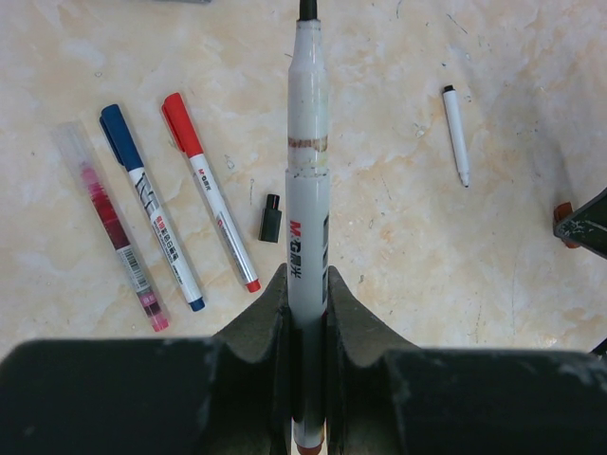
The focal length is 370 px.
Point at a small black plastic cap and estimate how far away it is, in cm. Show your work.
Position in the image: (270, 217)
Endpoints: (268, 240), (275, 195)
Apparent size = √((275 − 268)² + (240 − 195)²) = 46 px
Actual size ≈ 3.2 cm
Depth = focal length × actual size / apparent size = 370 × 3.2 / 46 = 25.7 cm
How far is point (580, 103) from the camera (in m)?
0.350
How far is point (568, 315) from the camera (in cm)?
34.5
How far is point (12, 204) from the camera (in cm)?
22.2
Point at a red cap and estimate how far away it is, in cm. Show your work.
Position in the image: (174, 108)
Endpoints: (168, 96), (193, 156)
Apparent size = √((193 − 168)² + (156 − 96)²) = 65 px
Actual size ≈ 4.1 cm
Depth = focal length × actual size / apparent size = 370 × 4.1 / 65 = 23.3 cm
